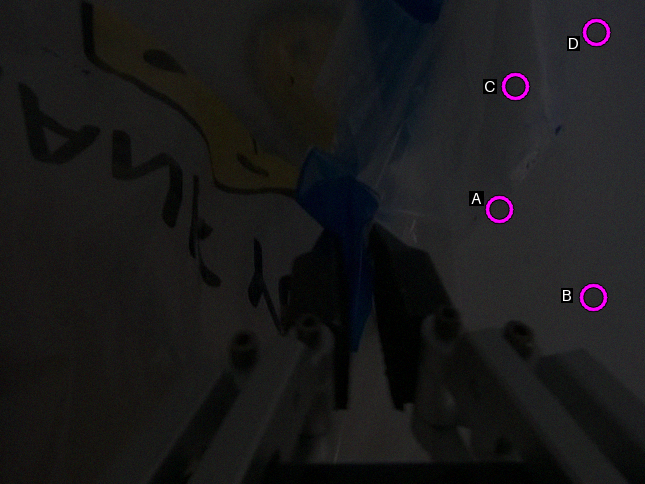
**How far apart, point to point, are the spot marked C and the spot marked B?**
Best guess: 130 mm.

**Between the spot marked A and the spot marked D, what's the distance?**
It comes to 99 mm.

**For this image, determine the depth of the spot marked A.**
About 249 mm.

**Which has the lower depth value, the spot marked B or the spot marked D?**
The spot marked D.

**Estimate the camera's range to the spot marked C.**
That's 221 mm.

